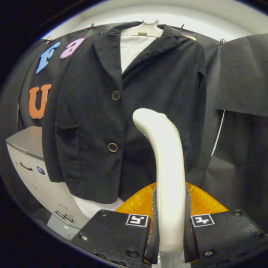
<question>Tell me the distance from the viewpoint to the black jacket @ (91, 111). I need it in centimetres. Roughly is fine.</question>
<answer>26 cm</answer>
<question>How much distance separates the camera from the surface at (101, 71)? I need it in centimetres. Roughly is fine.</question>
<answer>24 cm</answer>
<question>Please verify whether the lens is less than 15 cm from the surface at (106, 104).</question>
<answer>no</answer>
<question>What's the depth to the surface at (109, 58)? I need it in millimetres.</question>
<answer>235 mm</answer>
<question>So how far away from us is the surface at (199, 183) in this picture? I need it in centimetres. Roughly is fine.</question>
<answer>83 cm</answer>
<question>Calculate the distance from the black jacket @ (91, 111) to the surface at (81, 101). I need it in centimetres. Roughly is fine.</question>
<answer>4 cm</answer>
